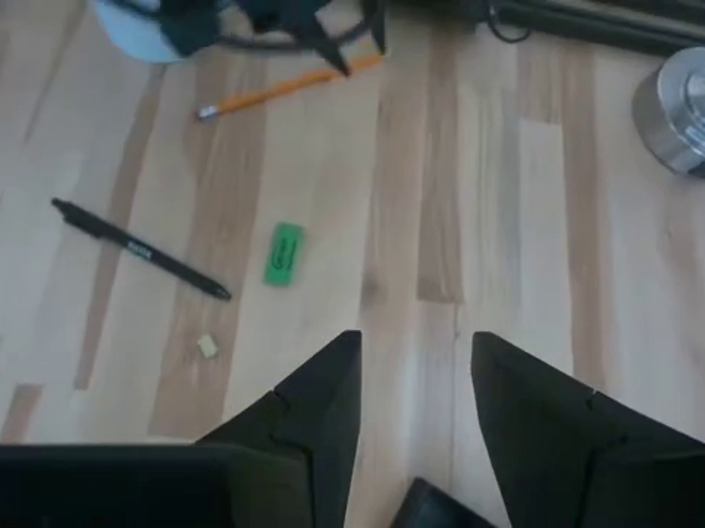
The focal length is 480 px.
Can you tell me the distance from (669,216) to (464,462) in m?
0.296

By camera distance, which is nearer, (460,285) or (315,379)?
(315,379)

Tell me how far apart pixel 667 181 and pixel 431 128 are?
0.769 feet

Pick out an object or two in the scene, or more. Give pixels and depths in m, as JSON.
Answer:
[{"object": "black pen", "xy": [143, 253], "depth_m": 0.350}]

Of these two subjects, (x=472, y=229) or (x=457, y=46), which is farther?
(x=457, y=46)

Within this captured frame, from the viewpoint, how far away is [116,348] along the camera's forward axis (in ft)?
1.096

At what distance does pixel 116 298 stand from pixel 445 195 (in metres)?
0.266

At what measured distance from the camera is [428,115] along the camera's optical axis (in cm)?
42.3

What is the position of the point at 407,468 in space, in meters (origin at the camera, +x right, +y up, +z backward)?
(0.039, -0.145, -0.336)

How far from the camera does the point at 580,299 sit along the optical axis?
39.1 cm

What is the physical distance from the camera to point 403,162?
0.406 m

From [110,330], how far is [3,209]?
0.395 feet

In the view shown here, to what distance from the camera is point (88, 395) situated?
0.323 m

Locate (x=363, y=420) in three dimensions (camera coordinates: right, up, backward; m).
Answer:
(0.008, -0.112, -0.341)

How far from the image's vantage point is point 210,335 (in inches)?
13.56

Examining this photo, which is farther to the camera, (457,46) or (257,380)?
(457,46)

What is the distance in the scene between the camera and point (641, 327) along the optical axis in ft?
1.282

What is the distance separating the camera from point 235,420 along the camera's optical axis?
66 mm
